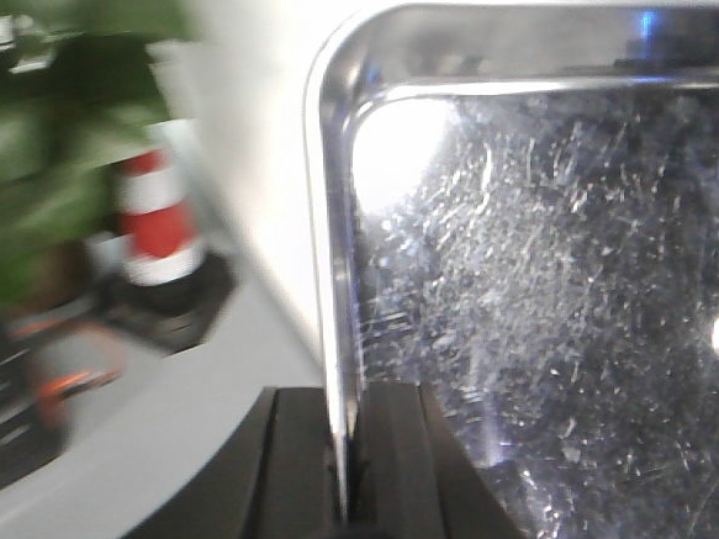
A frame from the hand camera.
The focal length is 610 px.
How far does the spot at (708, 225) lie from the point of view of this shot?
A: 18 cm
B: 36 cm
A
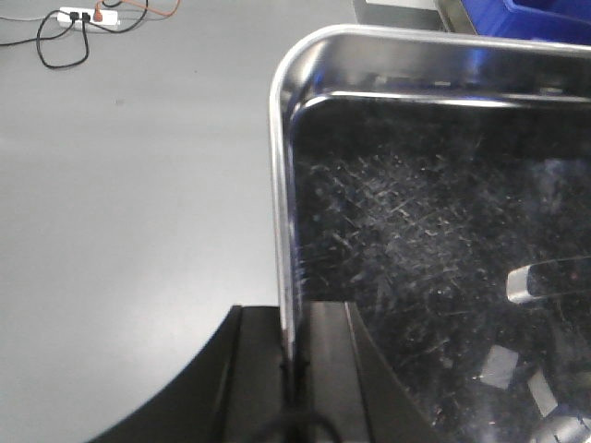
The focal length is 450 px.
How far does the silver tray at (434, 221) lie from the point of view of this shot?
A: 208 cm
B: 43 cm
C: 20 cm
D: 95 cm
C
